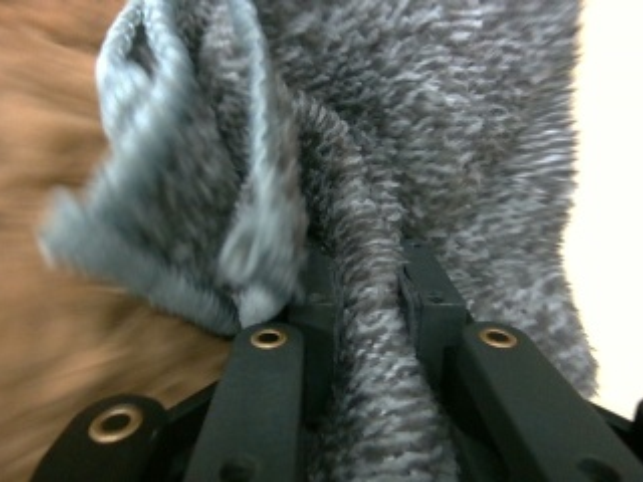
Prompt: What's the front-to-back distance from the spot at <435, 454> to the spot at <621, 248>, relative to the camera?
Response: 0.09 m

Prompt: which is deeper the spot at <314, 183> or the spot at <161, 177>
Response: The spot at <314, 183>

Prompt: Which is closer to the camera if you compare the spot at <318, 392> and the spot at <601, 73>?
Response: The spot at <318, 392>

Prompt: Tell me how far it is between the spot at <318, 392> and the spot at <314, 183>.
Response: 0.05 m

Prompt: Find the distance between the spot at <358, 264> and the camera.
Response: 0.09 m

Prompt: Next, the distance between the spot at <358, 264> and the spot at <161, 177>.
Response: 0.04 m

